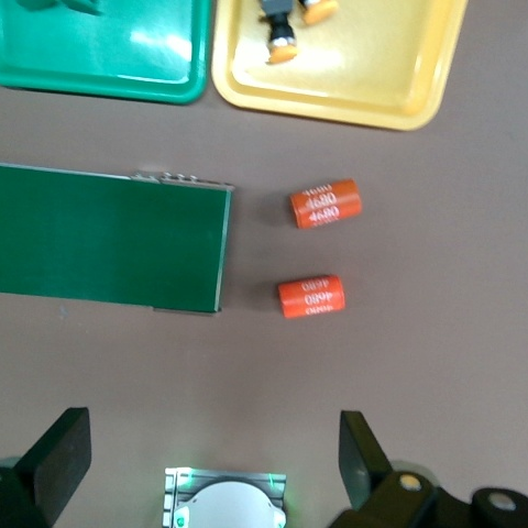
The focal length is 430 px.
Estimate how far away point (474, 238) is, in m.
0.576
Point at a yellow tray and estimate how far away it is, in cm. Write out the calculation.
Location: (370, 66)
Edges: (212, 64), (450, 64)
Size in pixels = 450 - 212 = 238 px
True size ≈ 26.9 cm
Distance from the camera = focal length × true size / size in pixels = 430 × 26.9 / 238 = 48.6 cm
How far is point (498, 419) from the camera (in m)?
0.680
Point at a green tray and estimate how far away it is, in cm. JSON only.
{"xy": [140, 50], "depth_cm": 48.4}
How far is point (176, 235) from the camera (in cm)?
48.6
